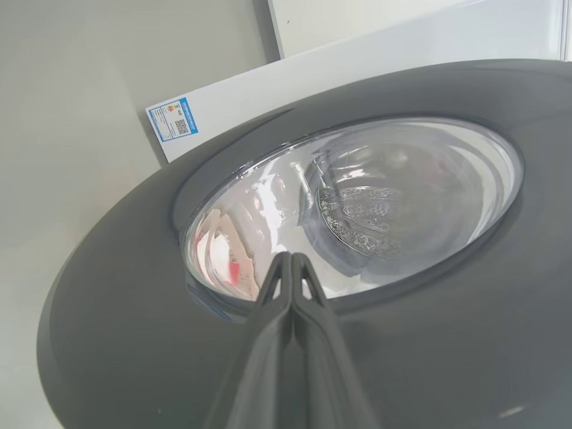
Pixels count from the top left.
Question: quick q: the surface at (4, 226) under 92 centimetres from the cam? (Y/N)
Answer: Y.

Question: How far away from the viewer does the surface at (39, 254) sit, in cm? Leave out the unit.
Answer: 43.3

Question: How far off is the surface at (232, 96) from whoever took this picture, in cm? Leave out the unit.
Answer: 48.1

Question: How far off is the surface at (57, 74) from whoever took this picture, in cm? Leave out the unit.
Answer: 47.3

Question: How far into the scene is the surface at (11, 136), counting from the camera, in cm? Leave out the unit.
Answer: 40.8

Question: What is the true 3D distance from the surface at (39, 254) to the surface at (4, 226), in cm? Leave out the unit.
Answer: 6.2

